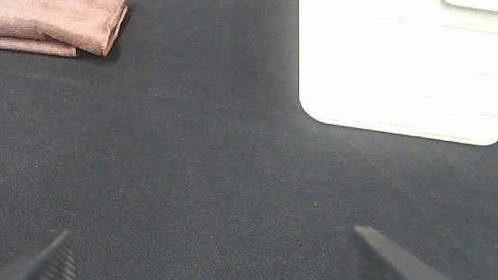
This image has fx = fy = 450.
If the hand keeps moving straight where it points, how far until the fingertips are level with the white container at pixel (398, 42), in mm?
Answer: 241
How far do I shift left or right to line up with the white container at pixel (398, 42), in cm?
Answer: right: 14.6
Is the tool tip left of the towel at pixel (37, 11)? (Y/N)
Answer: N
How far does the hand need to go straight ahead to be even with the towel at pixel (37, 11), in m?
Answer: 0.353
